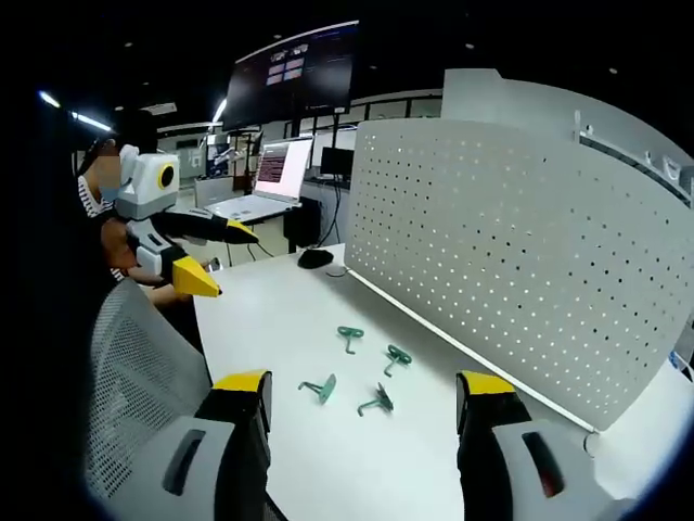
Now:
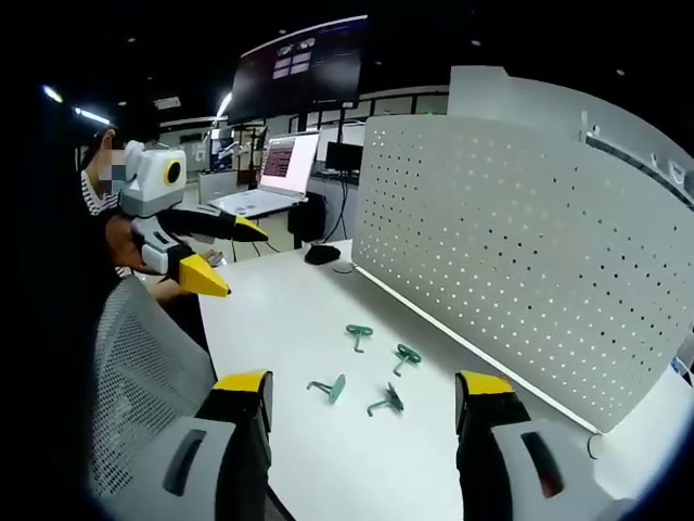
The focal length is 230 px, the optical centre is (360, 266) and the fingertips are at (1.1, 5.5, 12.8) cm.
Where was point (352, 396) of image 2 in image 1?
[342, 396]
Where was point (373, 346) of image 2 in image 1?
[364, 348]
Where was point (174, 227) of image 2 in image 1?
[167, 229]
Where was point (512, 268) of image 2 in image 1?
[501, 268]
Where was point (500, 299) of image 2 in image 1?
[490, 298]
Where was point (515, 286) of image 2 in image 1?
[505, 285]
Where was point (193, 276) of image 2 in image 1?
[186, 277]
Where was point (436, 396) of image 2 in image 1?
[428, 396]
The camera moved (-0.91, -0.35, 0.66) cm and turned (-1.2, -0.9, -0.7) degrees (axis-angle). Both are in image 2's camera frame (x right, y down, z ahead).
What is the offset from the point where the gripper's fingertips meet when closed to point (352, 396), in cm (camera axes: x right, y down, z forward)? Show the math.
In image 1: (342, 396)
Lens distortion: too large to triangulate
Estimated depth ~ 26.6 cm
Right of the camera ~ -1.1 cm
Down from the camera ~ 17.1 cm
Offset = (right, down, depth) - fingertips = (-1.1, 17.1, 26.6) - (1.1, 5.5, 12.8) = (-2.2, 11.6, 13.8) cm
Between the fingers? no
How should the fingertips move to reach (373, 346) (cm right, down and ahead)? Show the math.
In image 1: (364, 348)
Lens distortion: small
Without the rotation = (364, 348) rotated by (1.2, 0.9, 0.7) degrees = (367, 343)
Parallax in x = 367 - 373 = -6 px, too small to triangulate
Estimated depth ~ 35.4 cm
Right of the camera ~ 2.0 cm
Down from the camera ~ 13.0 cm
Offset = (right, down, depth) - fingertips = (2.0, 13.0, 35.4) - (1.1, 5.5, 12.8) = (0.9, 7.5, 22.6) cm
Between the fingers? no
